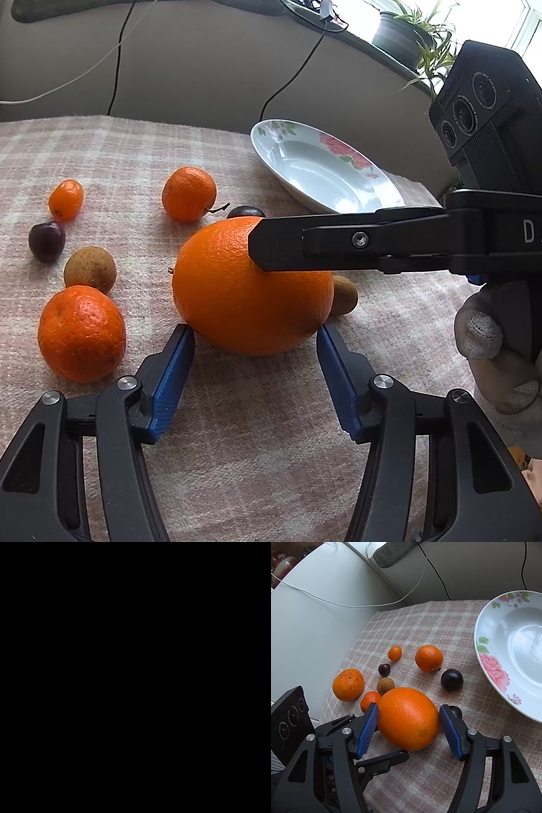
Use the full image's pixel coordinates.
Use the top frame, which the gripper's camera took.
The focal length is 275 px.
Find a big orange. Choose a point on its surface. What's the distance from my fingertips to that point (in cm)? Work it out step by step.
Where the fingertips would meet: pixel (256, 330), depth ≈ 13.1 cm
Big orange: pixel (251, 289), depth ≈ 10.0 cm
Ahead = object depth − fingertip depth = 10.0 − 13.1 = -3.1 cm
Right of the fingertips ≈ -0.2 cm
Down from the fingertips ≈ -2.4 cm
Straight-line distance = √(ahead² + right² + down²) = √((-3.1)² + (-0.2)² + (-2.4)²) = 3.9 cm
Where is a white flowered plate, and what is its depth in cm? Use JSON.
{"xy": [324, 172], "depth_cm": 30.0}
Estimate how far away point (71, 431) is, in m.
0.058
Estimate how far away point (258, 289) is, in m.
0.100
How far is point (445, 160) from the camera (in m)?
0.629
